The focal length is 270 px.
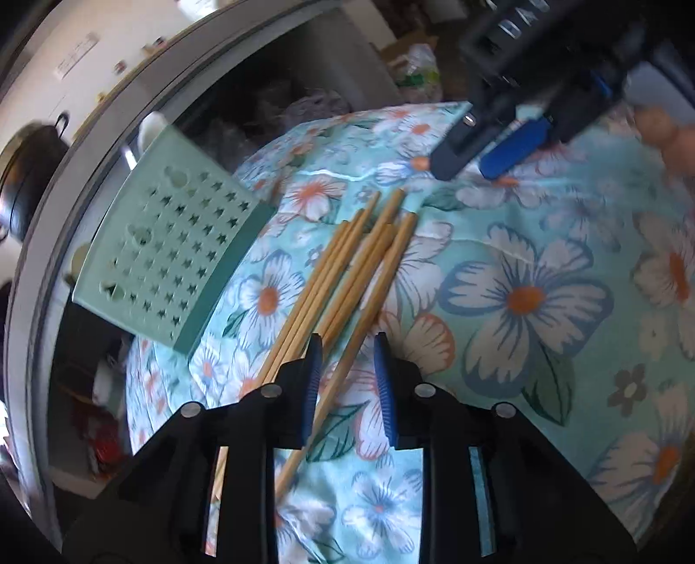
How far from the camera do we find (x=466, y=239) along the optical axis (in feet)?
0.394

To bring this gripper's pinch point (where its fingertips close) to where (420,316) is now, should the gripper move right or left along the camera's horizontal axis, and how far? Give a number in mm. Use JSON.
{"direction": "right", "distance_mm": 31}

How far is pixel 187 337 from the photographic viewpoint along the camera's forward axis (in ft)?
0.730

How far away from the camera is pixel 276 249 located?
200 mm

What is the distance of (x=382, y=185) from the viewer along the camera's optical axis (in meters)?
0.185

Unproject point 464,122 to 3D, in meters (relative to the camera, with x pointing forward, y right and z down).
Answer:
(0.090, 0.048, -0.063)

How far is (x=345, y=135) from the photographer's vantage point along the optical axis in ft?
0.878

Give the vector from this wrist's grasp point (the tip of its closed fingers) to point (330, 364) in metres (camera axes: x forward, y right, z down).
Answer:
(0.001, -0.010, 0.010)

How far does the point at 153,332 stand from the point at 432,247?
24.9 centimetres

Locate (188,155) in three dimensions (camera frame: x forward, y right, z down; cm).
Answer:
(18.1, -13.8, -10.4)

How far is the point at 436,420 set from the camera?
64mm

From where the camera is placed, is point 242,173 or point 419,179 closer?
point 419,179

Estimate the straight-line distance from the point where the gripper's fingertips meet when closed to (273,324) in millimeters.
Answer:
62

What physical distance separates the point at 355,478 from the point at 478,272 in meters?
0.106

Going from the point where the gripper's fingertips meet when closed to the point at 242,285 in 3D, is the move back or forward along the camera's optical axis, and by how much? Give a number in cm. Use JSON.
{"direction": "forward", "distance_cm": 6.7}

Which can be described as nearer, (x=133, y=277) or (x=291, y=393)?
(x=291, y=393)

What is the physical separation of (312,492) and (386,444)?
0.161 feet

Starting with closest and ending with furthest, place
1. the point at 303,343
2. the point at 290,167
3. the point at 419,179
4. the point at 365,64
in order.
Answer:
1. the point at 303,343
2. the point at 419,179
3. the point at 290,167
4. the point at 365,64

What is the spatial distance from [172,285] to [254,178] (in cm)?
20.4

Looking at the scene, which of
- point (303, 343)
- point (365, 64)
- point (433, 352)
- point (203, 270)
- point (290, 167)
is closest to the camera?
point (433, 352)

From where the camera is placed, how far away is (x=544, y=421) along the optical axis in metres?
0.065

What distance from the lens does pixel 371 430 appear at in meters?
0.103

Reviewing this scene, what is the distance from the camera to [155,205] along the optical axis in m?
0.176

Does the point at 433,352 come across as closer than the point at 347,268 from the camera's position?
Yes

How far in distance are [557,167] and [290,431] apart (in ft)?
0.625

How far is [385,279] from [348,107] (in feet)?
2.126

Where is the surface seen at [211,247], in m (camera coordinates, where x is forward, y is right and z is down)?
(0.220, -0.126, -0.026)
